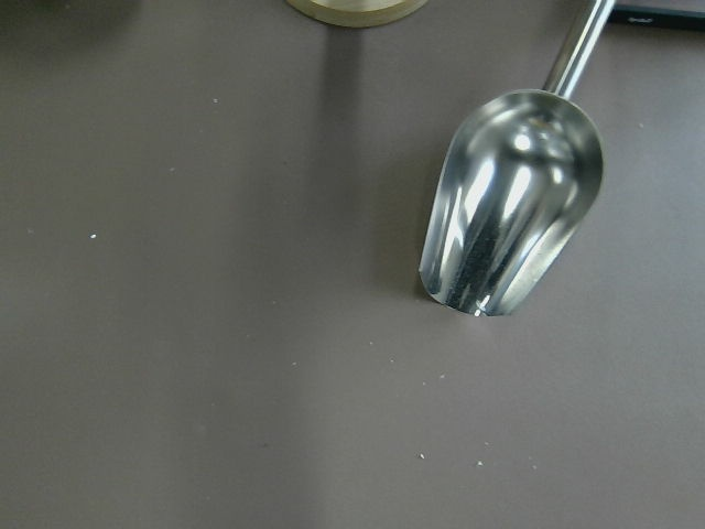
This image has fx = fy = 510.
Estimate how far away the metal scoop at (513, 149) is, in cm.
32.0
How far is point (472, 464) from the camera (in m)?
0.349
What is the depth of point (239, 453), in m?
0.346
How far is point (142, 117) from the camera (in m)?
0.357
